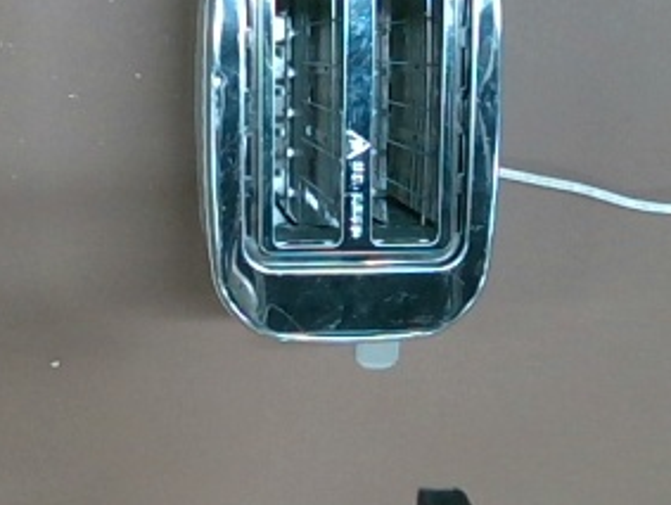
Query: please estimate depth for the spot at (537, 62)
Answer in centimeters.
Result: 67.7 centimetres
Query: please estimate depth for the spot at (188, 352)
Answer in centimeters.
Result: 67.5 centimetres
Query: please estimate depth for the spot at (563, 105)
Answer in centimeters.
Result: 68.7 centimetres
